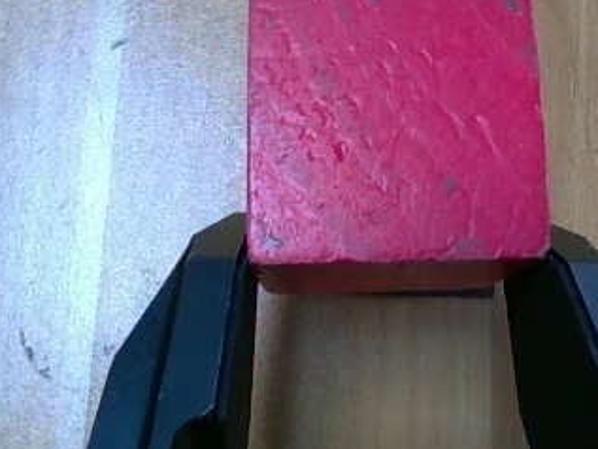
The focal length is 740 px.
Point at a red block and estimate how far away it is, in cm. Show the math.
Location: (398, 170)
Edges: (249, 138), (543, 135)
Apparent size = √((543 - 249)² + (138 - 135)²) = 294 px
True size ≈ 3.9 cm
Distance = focal length × true size / apparent size = 740 × 3.9 / 294 = 9.8 cm
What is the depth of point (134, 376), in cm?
8.3
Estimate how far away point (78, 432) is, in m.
0.142
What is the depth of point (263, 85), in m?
0.098
